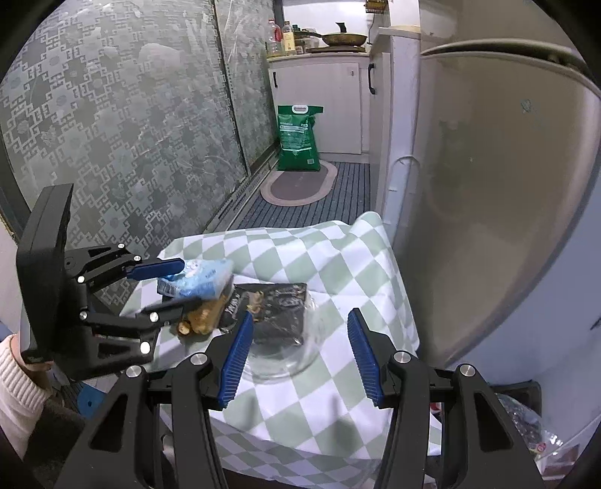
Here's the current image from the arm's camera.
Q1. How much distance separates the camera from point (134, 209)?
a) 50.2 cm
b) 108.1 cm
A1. a) 50.2 cm

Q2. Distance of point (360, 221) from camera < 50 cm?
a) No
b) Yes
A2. b) Yes

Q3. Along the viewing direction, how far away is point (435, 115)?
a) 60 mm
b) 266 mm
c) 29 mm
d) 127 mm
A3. b) 266 mm

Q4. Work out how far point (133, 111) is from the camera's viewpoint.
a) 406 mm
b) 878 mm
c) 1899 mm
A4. a) 406 mm

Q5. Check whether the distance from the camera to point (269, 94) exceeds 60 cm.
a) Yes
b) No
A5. a) Yes

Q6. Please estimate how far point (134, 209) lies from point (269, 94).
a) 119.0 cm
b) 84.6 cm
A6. a) 119.0 cm

